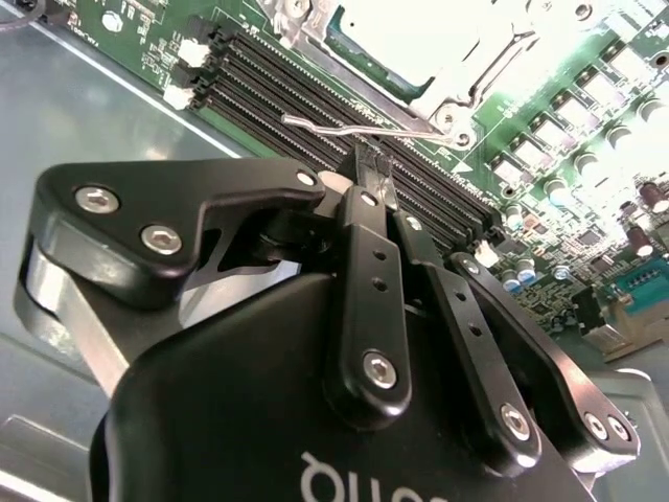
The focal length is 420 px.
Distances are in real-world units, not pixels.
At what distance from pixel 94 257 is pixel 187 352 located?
0.076 ft

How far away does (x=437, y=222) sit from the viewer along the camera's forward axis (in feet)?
0.646

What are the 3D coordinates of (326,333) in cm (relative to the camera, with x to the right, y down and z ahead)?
(-0.1, 1.6, 8.0)

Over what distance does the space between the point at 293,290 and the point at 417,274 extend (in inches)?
1.55

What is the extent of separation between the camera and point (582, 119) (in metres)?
0.152

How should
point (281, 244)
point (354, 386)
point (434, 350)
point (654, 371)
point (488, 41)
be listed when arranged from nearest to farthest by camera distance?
point (354, 386)
point (434, 350)
point (281, 244)
point (488, 41)
point (654, 371)

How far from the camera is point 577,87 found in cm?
15.0

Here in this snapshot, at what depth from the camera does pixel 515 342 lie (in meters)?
0.109

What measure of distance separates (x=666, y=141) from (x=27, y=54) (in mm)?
252

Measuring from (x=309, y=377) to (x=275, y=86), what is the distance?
0.138 meters

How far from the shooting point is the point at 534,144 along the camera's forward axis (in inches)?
6.39

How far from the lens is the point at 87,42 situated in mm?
182

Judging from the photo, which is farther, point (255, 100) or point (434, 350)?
point (255, 100)

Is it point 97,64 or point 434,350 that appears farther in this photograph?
point 97,64

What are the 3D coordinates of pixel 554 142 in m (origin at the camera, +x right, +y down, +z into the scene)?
(0.086, -0.041, 0.159)

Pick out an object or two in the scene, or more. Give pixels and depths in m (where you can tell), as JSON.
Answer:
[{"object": "thin wire lever", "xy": [365, 131]}, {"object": "cpu", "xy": [404, 37], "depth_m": 0.146}]

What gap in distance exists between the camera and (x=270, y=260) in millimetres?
116

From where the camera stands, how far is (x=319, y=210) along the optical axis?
0.393ft
